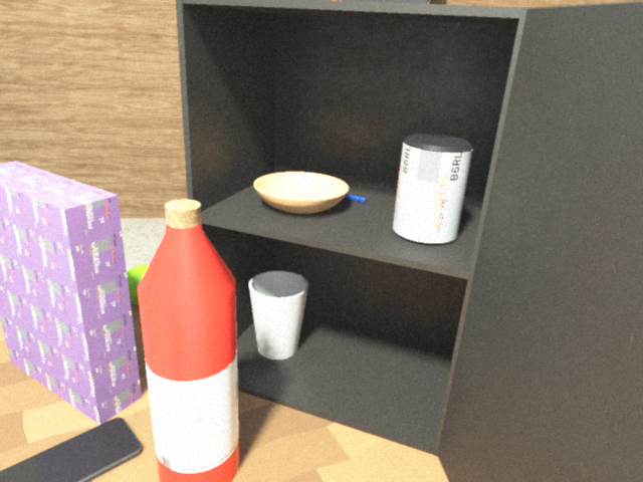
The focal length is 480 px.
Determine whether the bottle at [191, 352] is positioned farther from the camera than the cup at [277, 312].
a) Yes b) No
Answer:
b
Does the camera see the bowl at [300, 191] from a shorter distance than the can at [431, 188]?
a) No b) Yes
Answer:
a
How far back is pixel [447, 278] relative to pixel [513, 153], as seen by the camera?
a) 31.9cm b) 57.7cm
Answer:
a
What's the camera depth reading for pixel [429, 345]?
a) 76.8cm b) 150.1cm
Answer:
a
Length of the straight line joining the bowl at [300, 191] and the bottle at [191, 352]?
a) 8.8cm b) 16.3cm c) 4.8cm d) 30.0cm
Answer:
d
